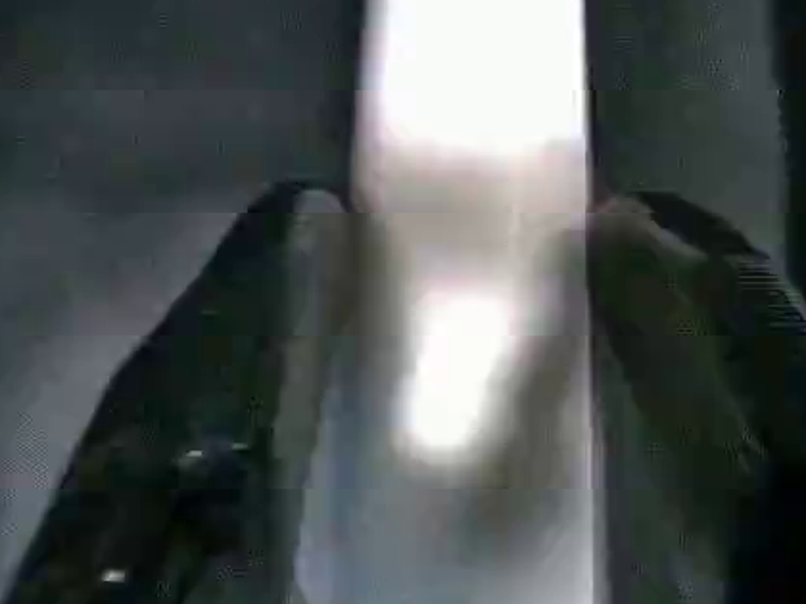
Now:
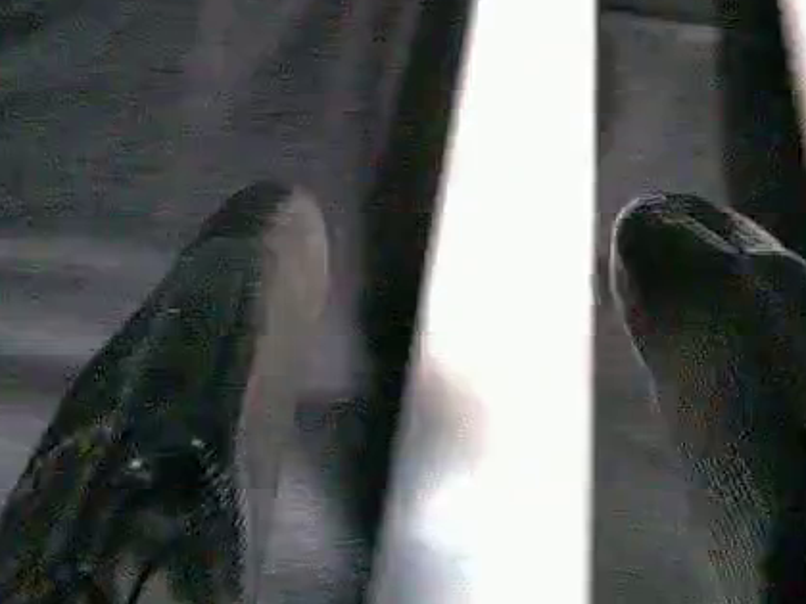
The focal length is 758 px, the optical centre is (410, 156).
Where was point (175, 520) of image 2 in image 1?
on the gripper
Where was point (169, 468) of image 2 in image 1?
on the gripper
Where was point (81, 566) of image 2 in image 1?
on the gripper
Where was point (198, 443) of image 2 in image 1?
on the gripper
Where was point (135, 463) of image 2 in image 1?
on the gripper
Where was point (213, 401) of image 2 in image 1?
on the gripper
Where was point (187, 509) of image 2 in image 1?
on the gripper
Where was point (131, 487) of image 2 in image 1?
on the gripper
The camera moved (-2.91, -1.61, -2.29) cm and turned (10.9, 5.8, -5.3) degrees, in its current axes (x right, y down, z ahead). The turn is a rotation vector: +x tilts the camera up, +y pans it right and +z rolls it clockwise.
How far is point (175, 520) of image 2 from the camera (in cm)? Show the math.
In image 1: it moves with the camera, so can't triangulate
Depth: about 5.8 cm
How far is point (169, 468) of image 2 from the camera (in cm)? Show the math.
In image 1: it moves with the camera, so can't triangulate
Depth: about 5.7 cm
